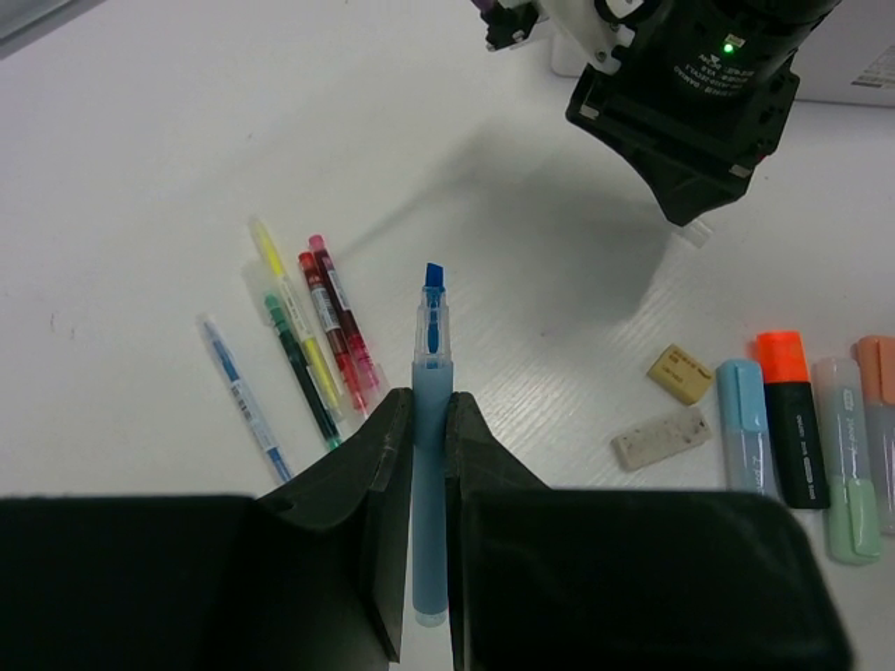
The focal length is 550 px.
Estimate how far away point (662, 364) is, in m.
0.327
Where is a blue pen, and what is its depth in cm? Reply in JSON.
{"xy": [241, 390], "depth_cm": 32.8}
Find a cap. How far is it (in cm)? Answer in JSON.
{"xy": [781, 352], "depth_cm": 32.6}
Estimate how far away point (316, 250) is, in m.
0.355
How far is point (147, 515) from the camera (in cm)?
3.4
